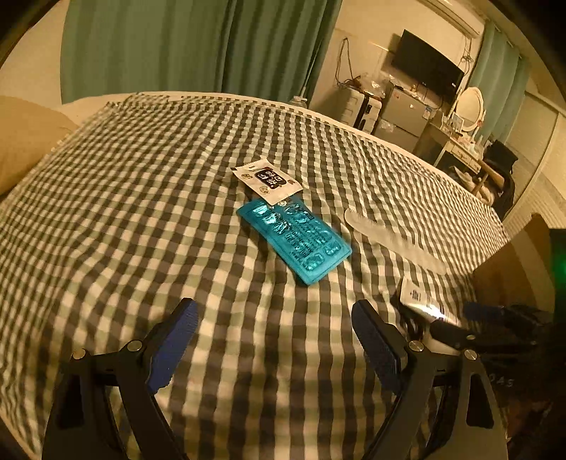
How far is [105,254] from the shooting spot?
14.4 centimetres

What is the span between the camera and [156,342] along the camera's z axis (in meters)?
0.07

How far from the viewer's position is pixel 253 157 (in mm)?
265

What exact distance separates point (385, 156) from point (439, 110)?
1948 mm

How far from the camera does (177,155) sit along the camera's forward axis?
241mm

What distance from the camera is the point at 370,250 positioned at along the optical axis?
0.20m

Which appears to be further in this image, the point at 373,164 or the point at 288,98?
the point at 288,98

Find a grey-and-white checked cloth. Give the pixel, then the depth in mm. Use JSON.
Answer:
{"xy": [142, 198], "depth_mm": 189}

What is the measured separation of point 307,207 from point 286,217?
3.8cm

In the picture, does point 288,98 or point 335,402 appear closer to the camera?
point 335,402

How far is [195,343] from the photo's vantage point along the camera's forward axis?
12.3 cm

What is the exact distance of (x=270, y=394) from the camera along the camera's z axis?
113mm

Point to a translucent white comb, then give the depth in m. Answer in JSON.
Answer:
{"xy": [391, 239], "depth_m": 0.220}

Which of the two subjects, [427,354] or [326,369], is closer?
[427,354]

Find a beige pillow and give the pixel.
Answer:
(25,142)

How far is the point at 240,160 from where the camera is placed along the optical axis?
257mm

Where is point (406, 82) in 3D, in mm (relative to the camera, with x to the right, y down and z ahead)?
(1190, -1437, 1284)

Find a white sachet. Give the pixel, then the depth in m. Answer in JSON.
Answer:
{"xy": [267, 181], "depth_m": 0.229}

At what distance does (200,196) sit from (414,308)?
231 millimetres

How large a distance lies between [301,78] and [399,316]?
2.06 meters

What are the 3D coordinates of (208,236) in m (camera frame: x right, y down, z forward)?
(-0.056, -0.005, 0.179)

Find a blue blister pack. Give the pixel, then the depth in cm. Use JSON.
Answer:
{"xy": [294, 241], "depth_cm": 18.5}
